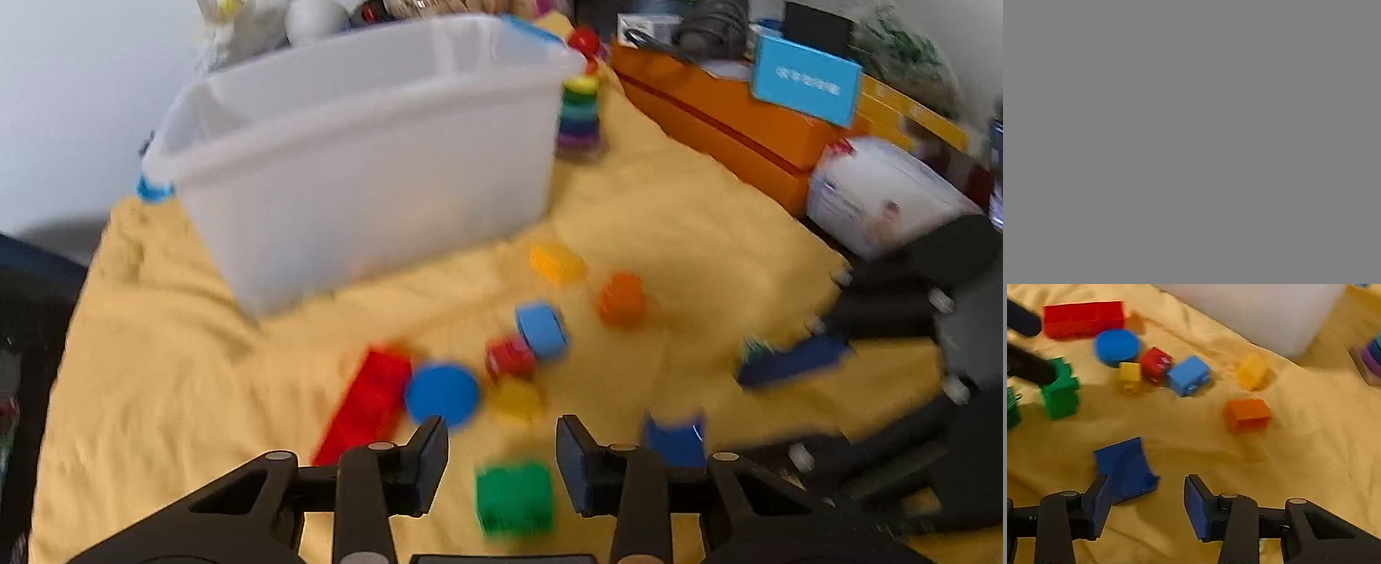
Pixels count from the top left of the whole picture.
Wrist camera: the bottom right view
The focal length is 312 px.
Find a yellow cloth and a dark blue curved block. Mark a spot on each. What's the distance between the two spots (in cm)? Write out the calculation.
Yellow cloth: pixel (1319, 445), depth ≈ 22.7 cm
Dark blue curved block: pixel (1127, 468), depth ≈ 18.2 cm
Offset in the image plane ≈ 15.1 cm
Depth offset = 22.7 - 18.2 = 4.5 cm
Total distance = sqrt(offset in the image plane^2 + depth offset^2) = sqrt(15.1^2 + 4.5^2) = 15.8 cm
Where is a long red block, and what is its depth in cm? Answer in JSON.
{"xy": [1084, 318], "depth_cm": 25.3}
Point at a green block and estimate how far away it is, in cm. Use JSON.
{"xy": [1060, 391], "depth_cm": 18.9}
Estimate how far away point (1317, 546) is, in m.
0.061
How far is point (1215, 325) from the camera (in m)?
0.308
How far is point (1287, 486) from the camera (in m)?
0.202
